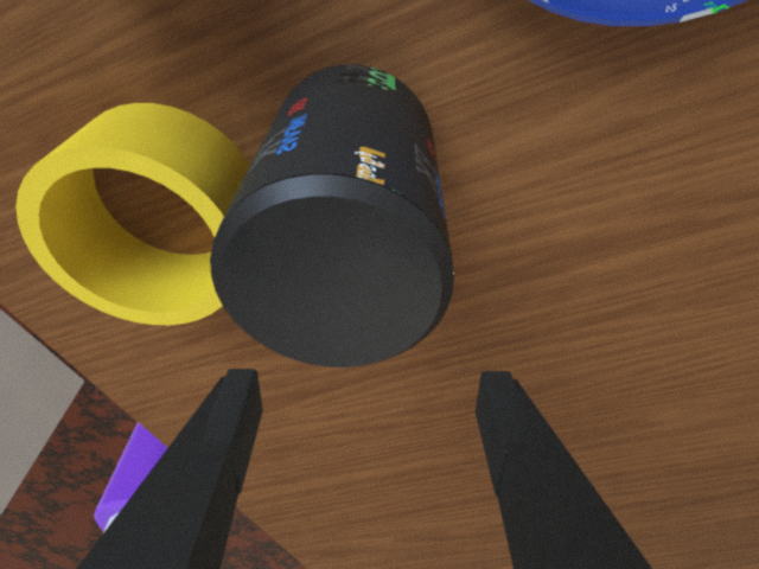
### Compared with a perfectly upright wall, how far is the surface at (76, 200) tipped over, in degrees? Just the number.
0

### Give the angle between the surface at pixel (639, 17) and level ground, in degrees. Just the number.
67

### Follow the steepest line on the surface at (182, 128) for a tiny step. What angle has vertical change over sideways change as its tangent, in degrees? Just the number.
90

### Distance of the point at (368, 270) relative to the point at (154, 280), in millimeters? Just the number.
161

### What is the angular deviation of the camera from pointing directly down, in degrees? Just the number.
39

